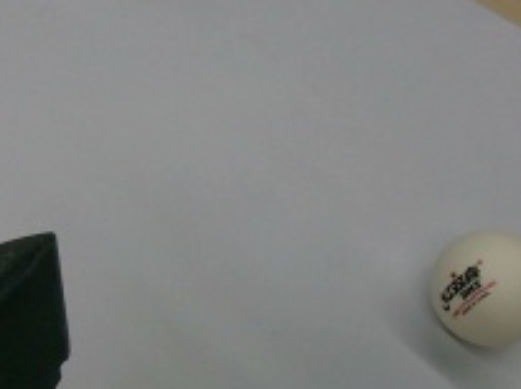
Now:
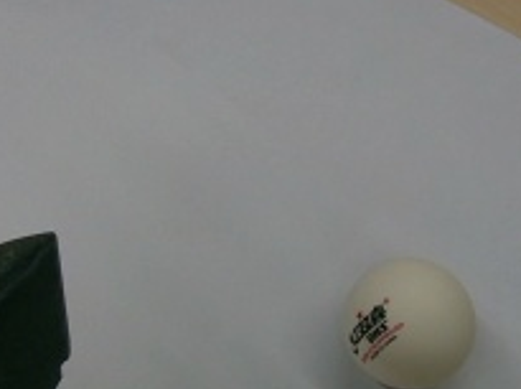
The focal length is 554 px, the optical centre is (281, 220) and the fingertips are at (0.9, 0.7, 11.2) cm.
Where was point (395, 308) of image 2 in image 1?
[488, 269]
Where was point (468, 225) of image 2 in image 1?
out of view
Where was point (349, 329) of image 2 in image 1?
[440, 288]
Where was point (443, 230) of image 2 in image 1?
[507, 217]
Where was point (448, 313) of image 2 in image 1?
out of view
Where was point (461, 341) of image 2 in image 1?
out of view
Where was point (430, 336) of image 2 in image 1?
[515, 298]
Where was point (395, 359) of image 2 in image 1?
[481, 316]
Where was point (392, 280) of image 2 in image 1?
[483, 246]
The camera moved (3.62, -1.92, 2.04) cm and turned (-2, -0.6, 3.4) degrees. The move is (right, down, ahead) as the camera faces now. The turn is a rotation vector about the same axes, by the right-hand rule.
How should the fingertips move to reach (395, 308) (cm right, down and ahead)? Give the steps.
In image 1: (488, 269)
Lens distortion: small
Corrected for the turn = (488, 269) rotated by (2, 0.6, -3.4) degrees = (496, 237)
Parallax in x = 496 − 395 = 101 px
Pixels from centre = 496 − 281 = 215 px
Depth = (focal length × move right − pixels from centre × move ahead) ÷ parallax = (554 × 3.62 − 215 × 2.04) ÷ 101 = (2005.48 − 438.6) ÷ 101 = 1566.88 ÷ 101 = 15.5 cm
Right of the camera = (x − centre x) × depth ÷ focal length = (395 − 281) × 15.5 ÷ 554 = 3.2 cm
Down from the camera = (y − centre y) × depth ÷ focal length = (308 − 220) × 15.5 ÷ 554 = 2.5 cm
From the fingertips = (right, down, depth) − fingertips = (3.2, 2.5, 15.5) − (0.9, 0.7, 11.2) = (2.3, 1.8, 4.3) cm
Is that point where the fingertips would close? no
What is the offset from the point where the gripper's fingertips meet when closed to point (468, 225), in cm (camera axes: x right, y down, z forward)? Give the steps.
In image 1: out of view, so can't triangulate
Depth ≈ 21.7 cm
Right of the camera = (x − centre x) × depth ÷ focal length = (468 − 281) × 21.7 ÷ 554 = 7.3 cm
Down from the camera = (y − centre y) × depth ÷ focal length = (225 − 220) × 21.7 ÷ 554 = 0.2 cm
From the fingertips = (right, down, depth) − fingertips = (7.3, 0.2, 21.7) − (0.9, 0.7, 11.2) = (6.4, -0.5, 10.5) cm
Is that point where the fingertips would close? no
